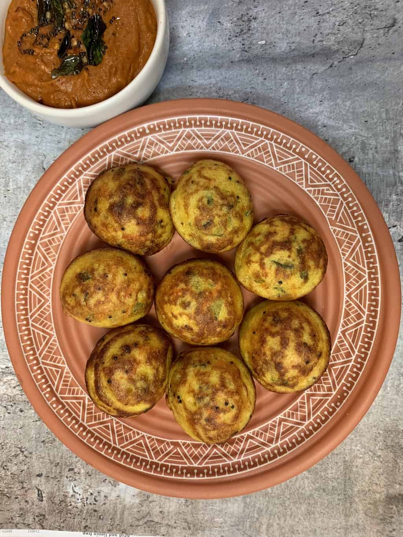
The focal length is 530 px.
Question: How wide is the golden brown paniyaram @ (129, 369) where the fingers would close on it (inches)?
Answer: I'd say 1.9in.

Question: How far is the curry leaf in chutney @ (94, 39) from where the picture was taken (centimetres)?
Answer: 26.3cm.

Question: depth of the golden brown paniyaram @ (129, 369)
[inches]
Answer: Approximately 10.2in.

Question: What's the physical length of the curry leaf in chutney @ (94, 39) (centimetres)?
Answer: Approximately 2.5cm.

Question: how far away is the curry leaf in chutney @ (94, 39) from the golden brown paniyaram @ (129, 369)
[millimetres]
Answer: Estimated: 164mm.

